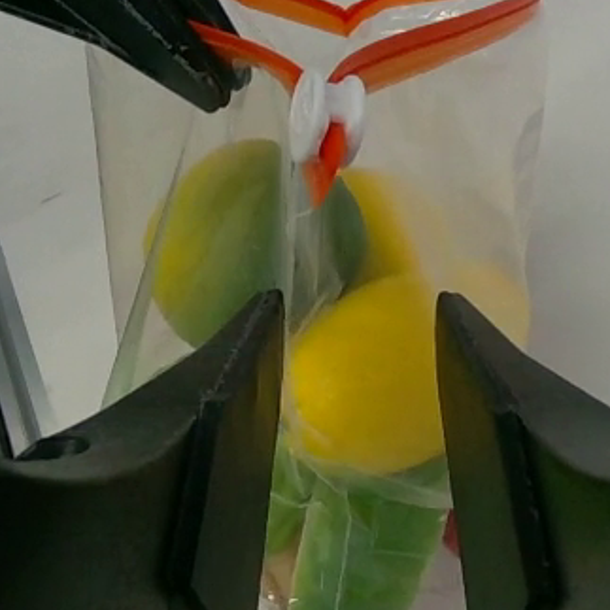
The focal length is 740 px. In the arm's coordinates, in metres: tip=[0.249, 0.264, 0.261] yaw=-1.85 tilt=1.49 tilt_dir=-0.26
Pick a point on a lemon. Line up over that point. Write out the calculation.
Lemon: at (348, 403)
Going straight down, the gripper lands at: (443, 556)
Offset right in the image ≈ -0.012 m
Offset up in the image ≈ 0.002 m
Image right, in the arm's axes = (cos(yaw), sin(yaw)) = (cos(-1.85), sin(-1.85)) = (-0.276, -0.961)
Image up, in the arm's axes = (-sin(yaw), cos(yaw)) = (0.961, -0.276)
Move = offset right × image right + offset up × image up = -0.012 × (-0.276, -0.961) + 0.002 × (0.961, -0.276) = (0.005, 0.011) m
New position = tip + move = (0.249, 0.264) + (0.005, 0.011) = (0.254, 0.275) m
Distance to move = √(0.005² + 0.011²) = 0.012 m
Already lined up (within 0.02 m)? 0.012 < 0.02, so yes
